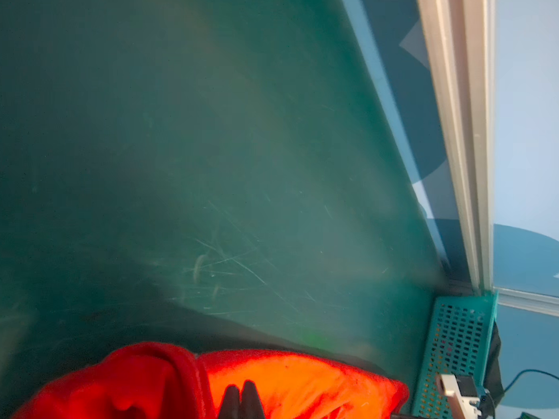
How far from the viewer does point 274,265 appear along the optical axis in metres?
0.192

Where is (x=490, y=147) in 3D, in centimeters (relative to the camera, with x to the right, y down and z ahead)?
(17.8, -4.9, 26.3)

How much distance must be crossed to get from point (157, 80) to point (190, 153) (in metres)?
0.033

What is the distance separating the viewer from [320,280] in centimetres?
24.5

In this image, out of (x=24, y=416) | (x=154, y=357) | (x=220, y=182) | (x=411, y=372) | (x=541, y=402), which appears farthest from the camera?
(x=541, y=402)

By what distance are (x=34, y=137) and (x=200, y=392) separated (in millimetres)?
112

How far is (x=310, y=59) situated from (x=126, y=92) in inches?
5.58

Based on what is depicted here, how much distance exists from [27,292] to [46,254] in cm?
1.4

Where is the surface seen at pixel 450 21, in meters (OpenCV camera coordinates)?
(0.098, -0.103, 0.180)

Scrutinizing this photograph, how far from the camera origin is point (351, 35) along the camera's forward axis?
0.822 ft

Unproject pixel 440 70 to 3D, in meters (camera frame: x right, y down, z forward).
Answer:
(0.106, -0.086, 0.202)

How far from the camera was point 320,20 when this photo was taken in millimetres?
211

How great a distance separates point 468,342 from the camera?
576mm

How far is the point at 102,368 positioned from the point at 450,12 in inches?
9.86

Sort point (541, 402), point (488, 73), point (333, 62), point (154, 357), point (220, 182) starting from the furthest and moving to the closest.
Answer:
1. point (541, 402)
2. point (333, 62)
3. point (488, 73)
4. point (220, 182)
5. point (154, 357)

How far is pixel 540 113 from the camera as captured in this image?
291 millimetres

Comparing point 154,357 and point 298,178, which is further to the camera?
point 298,178

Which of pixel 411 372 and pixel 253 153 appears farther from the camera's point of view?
pixel 411 372

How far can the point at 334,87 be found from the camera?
0.767 feet

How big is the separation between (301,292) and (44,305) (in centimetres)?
17.3

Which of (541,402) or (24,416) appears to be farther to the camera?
(541,402)

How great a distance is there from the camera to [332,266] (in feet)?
0.855

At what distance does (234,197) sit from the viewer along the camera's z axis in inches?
6.19
